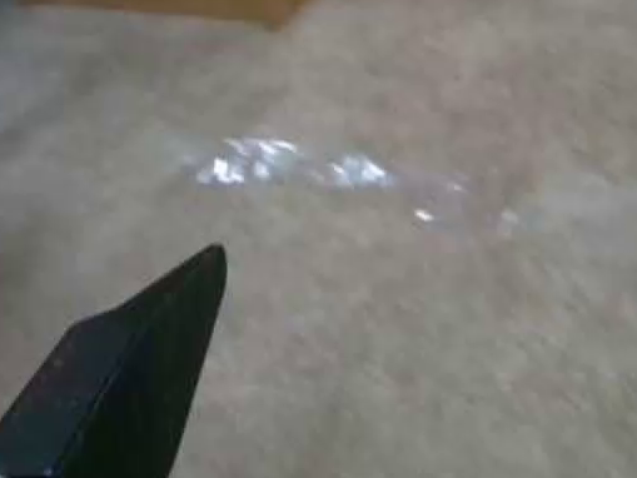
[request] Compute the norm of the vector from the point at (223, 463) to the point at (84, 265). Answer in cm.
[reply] About 18.0 cm, straight-line.
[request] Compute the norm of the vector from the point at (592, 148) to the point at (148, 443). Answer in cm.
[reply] About 34.1 cm, straight-line.
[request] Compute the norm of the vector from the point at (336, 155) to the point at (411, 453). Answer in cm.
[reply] About 20.1 cm, straight-line.
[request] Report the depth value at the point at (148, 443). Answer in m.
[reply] 0.102 m from the camera.
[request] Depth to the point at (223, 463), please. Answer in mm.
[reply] 304 mm.
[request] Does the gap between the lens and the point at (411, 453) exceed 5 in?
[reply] Yep.
